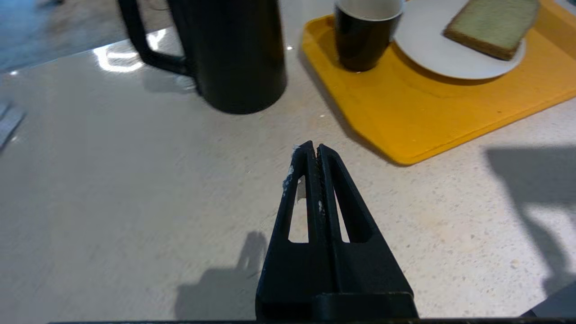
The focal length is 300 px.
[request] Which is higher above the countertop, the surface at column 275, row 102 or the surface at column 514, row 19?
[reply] surface at column 514, row 19
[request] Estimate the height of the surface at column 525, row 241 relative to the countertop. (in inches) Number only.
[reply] 0.0
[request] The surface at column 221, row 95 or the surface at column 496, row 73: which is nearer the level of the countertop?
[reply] surface at column 496, row 73
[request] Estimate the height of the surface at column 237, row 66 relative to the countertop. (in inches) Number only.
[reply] 4.2
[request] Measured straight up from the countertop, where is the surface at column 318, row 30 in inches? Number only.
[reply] 1.2
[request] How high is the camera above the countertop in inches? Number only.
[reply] 15.2
